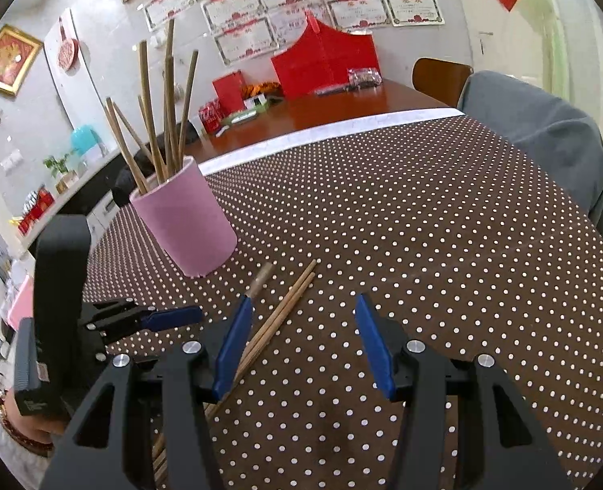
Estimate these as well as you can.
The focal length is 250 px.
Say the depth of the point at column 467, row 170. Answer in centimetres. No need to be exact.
25 cm

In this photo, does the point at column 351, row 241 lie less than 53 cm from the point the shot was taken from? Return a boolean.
True

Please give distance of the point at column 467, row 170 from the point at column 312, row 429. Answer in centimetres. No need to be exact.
32 cm

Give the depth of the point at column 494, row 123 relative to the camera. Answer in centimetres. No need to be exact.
37 cm

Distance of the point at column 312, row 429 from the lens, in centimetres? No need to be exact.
12 cm

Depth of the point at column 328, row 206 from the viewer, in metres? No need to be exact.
0.28 m

